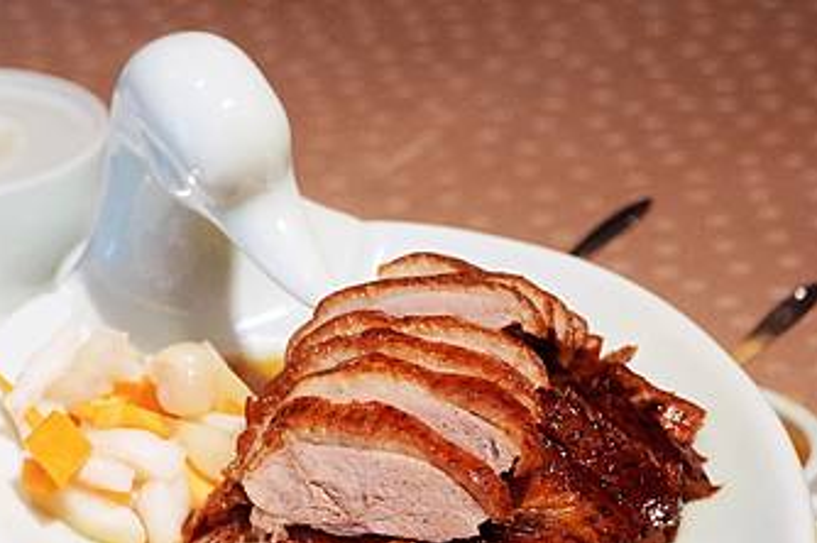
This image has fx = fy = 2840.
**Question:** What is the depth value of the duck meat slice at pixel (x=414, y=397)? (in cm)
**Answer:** 80.4

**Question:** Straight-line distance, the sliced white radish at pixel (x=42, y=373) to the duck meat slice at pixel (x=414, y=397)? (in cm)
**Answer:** 13.4

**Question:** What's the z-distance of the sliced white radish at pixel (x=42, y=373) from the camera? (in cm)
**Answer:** 87.3

